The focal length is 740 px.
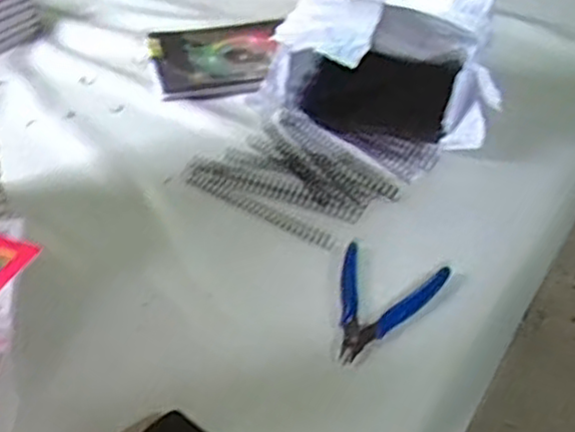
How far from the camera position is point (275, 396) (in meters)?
0.498

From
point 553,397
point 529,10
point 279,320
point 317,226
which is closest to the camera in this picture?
point 279,320

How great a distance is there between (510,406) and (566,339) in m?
0.233

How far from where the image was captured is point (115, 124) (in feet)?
2.589

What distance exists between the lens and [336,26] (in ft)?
2.308

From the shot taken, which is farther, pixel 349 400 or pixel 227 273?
pixel 227 273

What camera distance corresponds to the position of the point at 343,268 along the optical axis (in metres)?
0.600

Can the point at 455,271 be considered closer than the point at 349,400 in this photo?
No

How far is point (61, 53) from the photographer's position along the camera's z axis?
0.901 metres

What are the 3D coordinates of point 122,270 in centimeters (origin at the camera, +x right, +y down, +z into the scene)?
(-13.7, 4.5, 60.7)

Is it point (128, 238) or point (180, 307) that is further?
point (128, 238)

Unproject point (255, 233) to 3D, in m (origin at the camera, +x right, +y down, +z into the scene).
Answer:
(-0.027, 0.015, 0.639)

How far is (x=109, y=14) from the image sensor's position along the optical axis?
1.059 meters

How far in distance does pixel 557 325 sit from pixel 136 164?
1.187 m

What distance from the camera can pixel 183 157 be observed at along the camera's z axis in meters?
0.719

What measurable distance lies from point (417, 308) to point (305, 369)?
0.099 meters

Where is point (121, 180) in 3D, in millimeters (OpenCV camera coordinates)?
(-157, -33, 695)

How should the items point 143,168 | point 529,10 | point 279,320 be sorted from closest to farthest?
point 279,320
point 143,168
point 529,10

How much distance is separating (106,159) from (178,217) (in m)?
0.119

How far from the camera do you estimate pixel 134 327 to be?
1.811 feet

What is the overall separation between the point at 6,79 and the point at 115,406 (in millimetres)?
498

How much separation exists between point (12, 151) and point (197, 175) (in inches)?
7.83

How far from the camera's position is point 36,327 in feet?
1.792
